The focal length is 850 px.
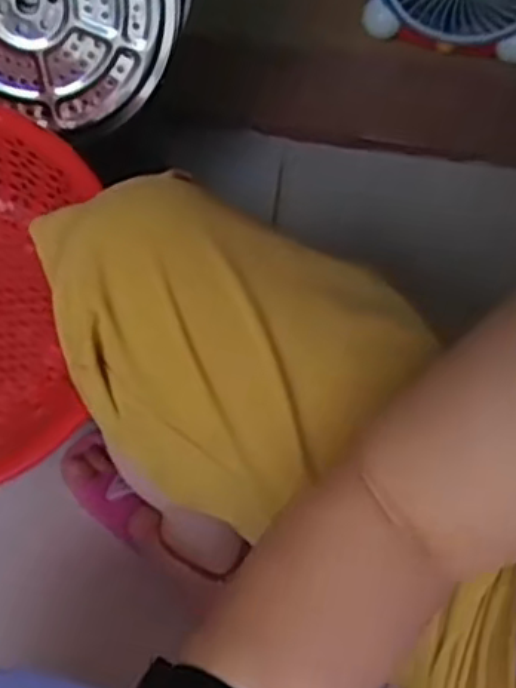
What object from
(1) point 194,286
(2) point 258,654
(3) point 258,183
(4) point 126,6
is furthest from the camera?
(3) point 258,183

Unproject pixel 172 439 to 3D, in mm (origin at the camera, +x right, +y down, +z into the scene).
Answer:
(-48, 54, 480)

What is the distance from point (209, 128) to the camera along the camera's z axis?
1002mm

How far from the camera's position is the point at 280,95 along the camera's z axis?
1.095 meters

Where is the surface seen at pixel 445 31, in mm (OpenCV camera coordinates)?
(230, -383, 1033)

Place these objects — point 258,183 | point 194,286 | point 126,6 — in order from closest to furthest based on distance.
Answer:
1. point 194,286
2. point 126,6
3. point 258,183

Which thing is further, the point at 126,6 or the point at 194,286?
the point at 126,6

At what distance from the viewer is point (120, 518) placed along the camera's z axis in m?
0.765

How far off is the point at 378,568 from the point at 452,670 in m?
0.131

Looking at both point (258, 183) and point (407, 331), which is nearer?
point (407, 331)

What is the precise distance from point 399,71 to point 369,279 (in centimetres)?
68.6

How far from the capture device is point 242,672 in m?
0.334

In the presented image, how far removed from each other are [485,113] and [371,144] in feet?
0.629

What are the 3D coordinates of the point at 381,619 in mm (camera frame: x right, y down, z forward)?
(50, 112, 350)

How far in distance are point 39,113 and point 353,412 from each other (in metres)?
0.472

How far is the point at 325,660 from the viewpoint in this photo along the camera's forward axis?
342 millimetres

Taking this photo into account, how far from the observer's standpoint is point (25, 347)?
73.2cm

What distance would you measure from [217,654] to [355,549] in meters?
0.070

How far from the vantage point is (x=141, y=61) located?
0.754 m

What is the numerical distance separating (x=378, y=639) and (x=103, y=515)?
48.2 cm

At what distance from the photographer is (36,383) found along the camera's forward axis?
0.725 meters

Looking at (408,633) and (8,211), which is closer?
(408,633)

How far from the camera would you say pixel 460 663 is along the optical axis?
1.443 feet
